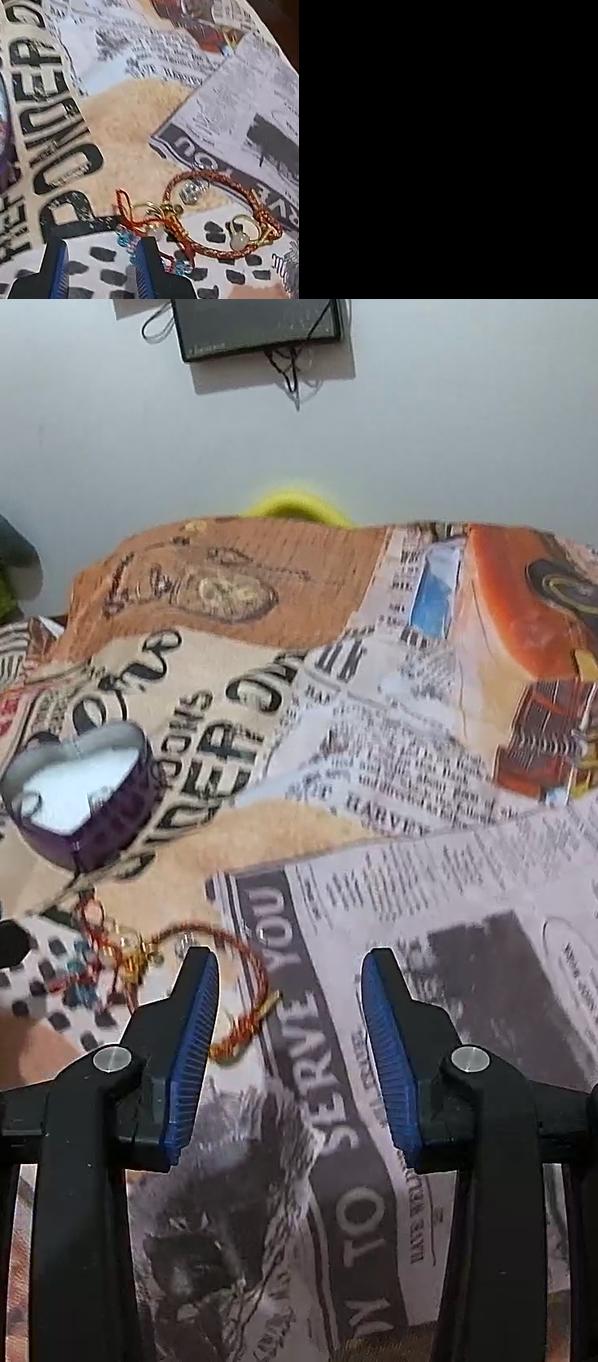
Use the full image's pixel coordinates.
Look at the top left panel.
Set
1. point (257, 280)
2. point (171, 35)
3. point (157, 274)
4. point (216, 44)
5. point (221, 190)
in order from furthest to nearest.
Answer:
1. point (216, 44)
2. point (171, 35)
3. point (221, 190)
4. point (257, 280)
5. point (157, 274)

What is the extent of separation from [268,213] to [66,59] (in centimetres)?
18.9

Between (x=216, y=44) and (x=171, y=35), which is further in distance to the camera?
(x=216, y=44)

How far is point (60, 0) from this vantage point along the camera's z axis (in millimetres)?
325

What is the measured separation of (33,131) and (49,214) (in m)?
0.083

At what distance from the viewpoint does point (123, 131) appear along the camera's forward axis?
0.658 ft

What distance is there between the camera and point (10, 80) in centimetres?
23.7

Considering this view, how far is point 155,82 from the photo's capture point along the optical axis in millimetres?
244

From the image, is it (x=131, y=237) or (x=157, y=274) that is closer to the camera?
(x=157, y=274)

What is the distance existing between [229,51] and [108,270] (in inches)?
11.77

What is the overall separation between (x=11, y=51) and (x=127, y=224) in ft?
0.556

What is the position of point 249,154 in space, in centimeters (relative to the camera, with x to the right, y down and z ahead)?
(7.0, 0.4, 23.6)

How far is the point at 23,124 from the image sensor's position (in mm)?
222

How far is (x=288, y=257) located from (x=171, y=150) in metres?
0.092

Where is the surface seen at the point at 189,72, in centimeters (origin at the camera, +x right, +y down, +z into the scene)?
(3.5, -6.5, 28.8)

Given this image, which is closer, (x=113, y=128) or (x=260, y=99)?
(x=113, y=128)

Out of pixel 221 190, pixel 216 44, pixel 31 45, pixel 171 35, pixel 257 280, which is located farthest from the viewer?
pixel 216 44

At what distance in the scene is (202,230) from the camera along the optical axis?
171 millimetres

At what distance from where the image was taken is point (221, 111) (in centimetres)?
27.5

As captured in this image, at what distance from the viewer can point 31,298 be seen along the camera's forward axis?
0.082 m

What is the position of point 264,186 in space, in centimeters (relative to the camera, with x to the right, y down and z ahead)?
(7.3, 2.3, 21.0)

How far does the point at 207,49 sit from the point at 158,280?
0.299m

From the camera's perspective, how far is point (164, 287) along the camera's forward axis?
0.091 meters
